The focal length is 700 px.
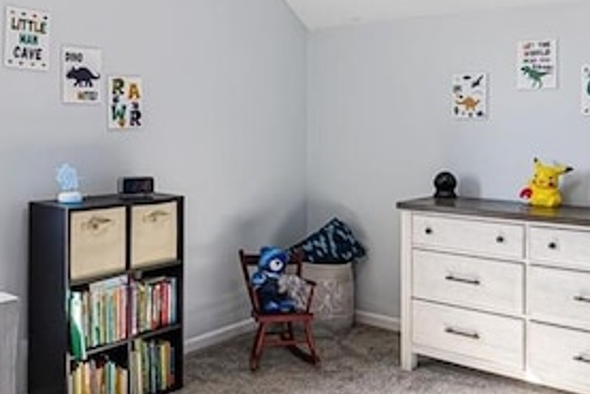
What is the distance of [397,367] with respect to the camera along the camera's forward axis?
3.66 meters

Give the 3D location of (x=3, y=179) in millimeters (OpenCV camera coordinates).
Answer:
(-1253, -74, 2982)

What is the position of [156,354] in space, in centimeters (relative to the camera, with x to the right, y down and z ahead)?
(-65, 74, 326)

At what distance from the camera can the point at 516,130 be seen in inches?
149

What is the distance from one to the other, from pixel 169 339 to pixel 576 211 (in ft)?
6.68

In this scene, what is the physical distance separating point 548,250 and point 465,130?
104 cm

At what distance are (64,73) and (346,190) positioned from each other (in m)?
1.99

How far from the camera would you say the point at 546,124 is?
3.68 m

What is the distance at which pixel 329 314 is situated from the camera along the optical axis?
4266 mm

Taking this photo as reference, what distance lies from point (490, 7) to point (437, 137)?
30.6 inches

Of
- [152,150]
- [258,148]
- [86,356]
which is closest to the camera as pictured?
[86,356]

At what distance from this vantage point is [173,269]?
334cm

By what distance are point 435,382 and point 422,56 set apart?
1.86 metres

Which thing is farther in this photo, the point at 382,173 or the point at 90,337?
the point at 382,173

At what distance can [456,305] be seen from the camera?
3454mm

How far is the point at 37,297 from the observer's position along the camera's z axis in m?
3.01

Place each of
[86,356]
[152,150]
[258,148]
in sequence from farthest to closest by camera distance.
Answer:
[258,148] → [152,150] → [86,356]

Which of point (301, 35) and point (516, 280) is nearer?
point (516, 280)

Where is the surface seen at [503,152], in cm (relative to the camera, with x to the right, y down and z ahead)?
(115, -25, 383)

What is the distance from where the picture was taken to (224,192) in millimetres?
4048

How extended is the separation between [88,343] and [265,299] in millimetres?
1070

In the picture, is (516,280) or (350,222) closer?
(516,280)

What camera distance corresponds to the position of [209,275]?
398cm
